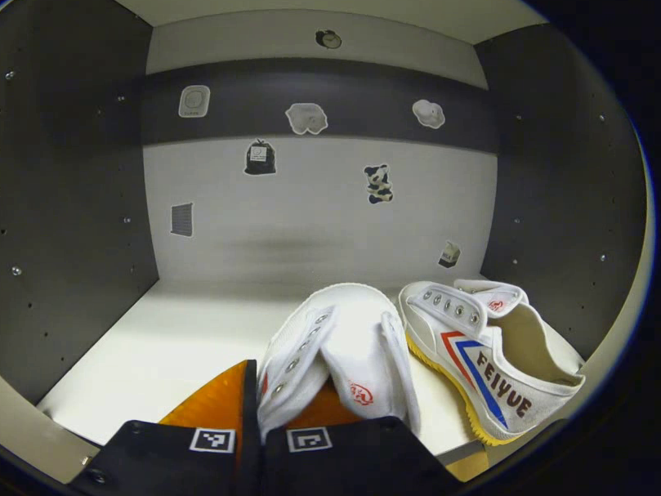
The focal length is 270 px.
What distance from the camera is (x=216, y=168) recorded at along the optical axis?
28.0cm

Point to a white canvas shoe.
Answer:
(345,344)

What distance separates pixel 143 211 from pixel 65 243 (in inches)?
6.00

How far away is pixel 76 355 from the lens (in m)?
0.13

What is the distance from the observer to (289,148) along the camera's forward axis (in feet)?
0.94

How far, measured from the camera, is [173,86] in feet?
0.73

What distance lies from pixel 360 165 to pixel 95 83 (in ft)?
1.06

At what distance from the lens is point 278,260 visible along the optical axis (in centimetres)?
34.5

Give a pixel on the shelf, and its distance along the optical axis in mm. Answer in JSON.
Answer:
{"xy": [156, 352], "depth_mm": 188}

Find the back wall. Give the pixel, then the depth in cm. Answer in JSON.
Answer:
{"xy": [311, 205], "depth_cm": 32.0}

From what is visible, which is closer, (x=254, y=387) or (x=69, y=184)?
(x=254, y=387)

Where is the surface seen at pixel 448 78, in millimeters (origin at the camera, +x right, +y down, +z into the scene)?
(192, -258, 271)

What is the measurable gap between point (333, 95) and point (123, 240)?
0.32 meters

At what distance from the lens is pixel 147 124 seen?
0.24 m

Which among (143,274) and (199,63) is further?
(143,274)

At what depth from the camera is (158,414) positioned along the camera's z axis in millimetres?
122

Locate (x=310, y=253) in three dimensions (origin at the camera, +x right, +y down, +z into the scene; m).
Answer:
(-0.026, 0.009, 0.348)

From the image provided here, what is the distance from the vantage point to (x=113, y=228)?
20.9cm

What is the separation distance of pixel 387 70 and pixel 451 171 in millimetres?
173

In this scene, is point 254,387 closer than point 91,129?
Yes
